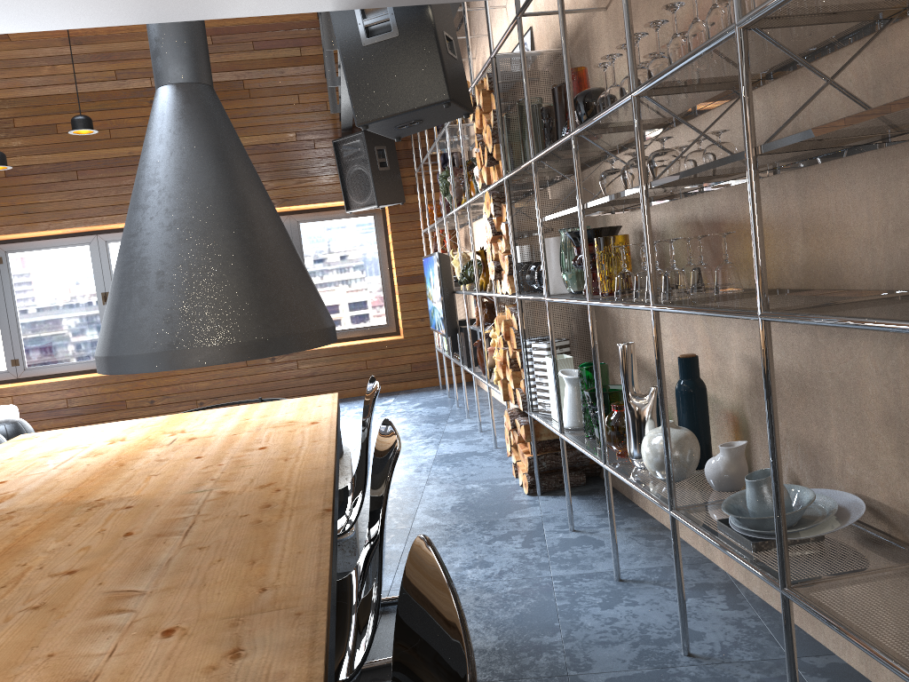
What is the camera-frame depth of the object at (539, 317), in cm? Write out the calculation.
Edge pixels: (518, 312), (573, 316)
Real span across the view ~ 27.7 cm
Apparent span = sqrt((573 - 518)**2 + (316 - 312)**2) = 55 px
Focal length ~ 790 px
Distance = focal length * real span / apparent span = 790 * 27.7 / 55 = 397.9 cm
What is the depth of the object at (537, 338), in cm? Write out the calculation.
Edge pixels: (505, 333), (570, 343)
Real span across the view ~ 32.8 cm
Apparent span = sqrt((570 - 505)**2 + (343 - 333)**2) = 66 px
Distance = focal length * real span / apparent span = 790 * 32.8 / 66 = 392.6 cm
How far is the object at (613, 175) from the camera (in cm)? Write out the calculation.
Edge pixels: (619, 160), (602, 195)
Real span across the view ~ 12.5 cm
Apparent span = sqrt((619 - 602)**2 + (195 - 160)**2) = 39 px
Distance = focal length * real span / apparent span = 790 * 12.5 / 39 = 253.2 cm
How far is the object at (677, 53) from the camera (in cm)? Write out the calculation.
Edge pixels: (678, 36), (669, 95)
Real span across the view ~ 17.9 cm
Apparent span = sqrt((678 - 669)**2 + (95 - 36)**2) = 60 px
Distance = focal length * real span / apparent span = 790 * 17.9 / 60 = 235.7 cm
